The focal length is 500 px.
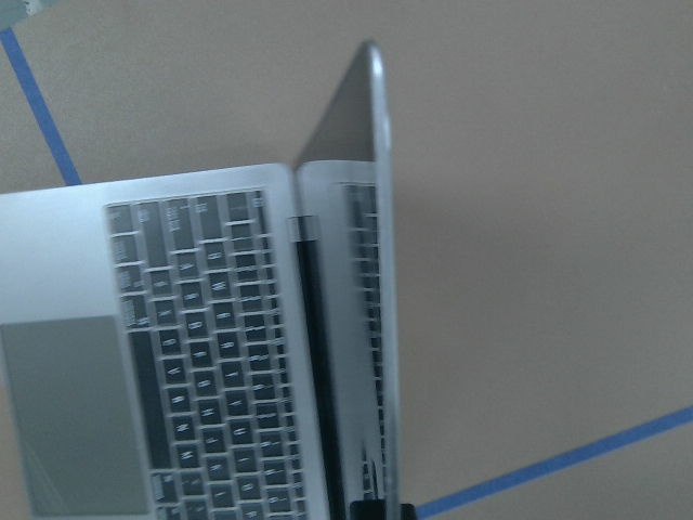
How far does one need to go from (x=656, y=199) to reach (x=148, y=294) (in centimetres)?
31.5

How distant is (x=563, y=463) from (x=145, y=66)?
36.7cm

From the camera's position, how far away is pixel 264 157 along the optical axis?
31.5 cm

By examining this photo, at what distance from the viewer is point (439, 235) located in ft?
1.03

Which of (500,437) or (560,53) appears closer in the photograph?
(560,53)

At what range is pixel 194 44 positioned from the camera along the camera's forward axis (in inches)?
12.19

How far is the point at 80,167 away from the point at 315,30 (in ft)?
0.56

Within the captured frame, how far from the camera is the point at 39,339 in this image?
1.021 ft

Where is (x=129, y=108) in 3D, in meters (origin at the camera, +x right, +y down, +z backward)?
(-0.137, -0.096, -0.316)

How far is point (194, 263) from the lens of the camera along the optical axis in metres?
0.31

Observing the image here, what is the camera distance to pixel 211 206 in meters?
0.31

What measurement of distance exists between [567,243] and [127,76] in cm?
29.3

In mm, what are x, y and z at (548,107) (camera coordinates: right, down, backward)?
(122, -93, -303)

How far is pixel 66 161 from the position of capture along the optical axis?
32.1cm

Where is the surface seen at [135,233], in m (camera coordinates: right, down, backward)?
(-0.130, -0.018, -0.311)

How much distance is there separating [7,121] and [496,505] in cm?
40.5

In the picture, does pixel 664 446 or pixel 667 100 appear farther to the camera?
pixel 664 446

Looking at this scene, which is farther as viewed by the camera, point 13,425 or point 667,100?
point 13,425

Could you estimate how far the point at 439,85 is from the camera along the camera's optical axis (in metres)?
0.30

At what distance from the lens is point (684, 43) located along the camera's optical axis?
11.57 inches

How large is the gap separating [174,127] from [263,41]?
0.08m
